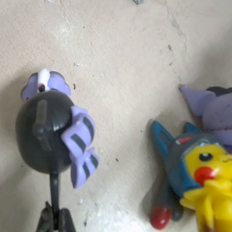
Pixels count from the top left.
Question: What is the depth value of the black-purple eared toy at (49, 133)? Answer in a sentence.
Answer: The black-purple eared toy at (49, 133) is at a depth of 8.2 centimeters.

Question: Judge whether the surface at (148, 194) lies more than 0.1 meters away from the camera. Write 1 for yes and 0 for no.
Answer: 1

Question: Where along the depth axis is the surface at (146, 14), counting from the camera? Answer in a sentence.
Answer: From the lens, the surface at (146, 14) is about 17.6 centimeters away.

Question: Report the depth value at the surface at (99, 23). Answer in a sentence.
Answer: From where the picture was taken, the surface at (99, 23) is about 15.8 centimeters away.

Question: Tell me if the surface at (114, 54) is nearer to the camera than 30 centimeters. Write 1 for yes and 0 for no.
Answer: 1

